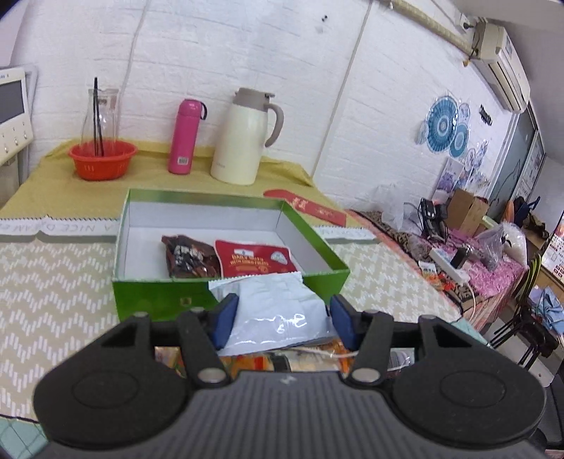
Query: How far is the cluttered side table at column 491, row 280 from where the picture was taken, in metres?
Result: 0.918
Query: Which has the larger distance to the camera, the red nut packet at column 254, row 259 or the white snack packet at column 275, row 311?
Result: red nut packet
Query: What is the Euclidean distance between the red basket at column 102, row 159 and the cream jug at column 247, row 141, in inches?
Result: 14.2
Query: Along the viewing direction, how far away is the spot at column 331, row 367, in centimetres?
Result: 26.7
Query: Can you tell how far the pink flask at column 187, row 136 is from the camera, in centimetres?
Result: 59.9
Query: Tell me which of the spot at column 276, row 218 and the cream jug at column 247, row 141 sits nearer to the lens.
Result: spot at column 276, row 218
